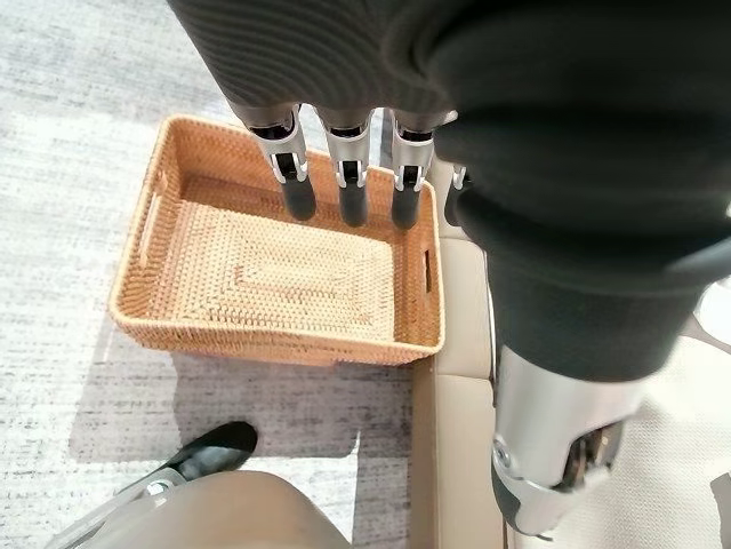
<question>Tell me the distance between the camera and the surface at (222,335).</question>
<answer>Approximately 39.1 cm.</answer>
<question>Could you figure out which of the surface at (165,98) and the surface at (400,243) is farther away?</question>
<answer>The surface at (165,98).</answer>
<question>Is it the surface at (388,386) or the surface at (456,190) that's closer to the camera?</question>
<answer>The surface at (456,190).</answer>
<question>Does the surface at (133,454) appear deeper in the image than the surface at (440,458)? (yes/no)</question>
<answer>Yes.</answer>
